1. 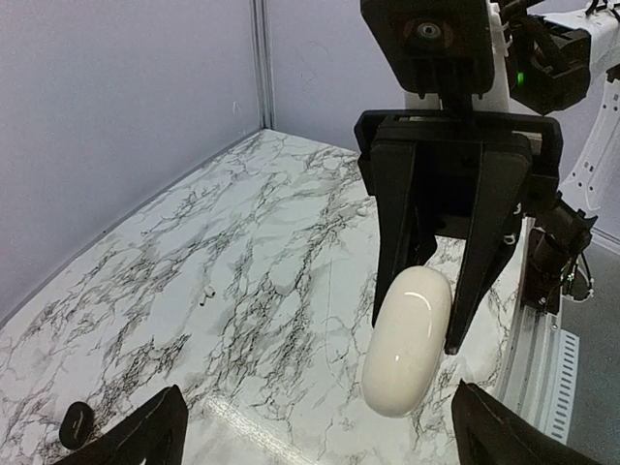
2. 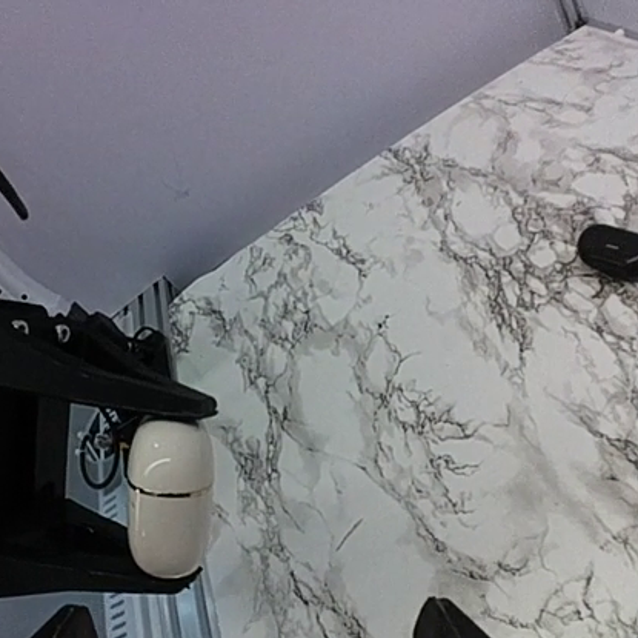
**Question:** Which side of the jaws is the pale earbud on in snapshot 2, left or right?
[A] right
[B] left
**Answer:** B

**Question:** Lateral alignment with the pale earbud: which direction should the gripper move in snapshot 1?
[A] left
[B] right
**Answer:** B

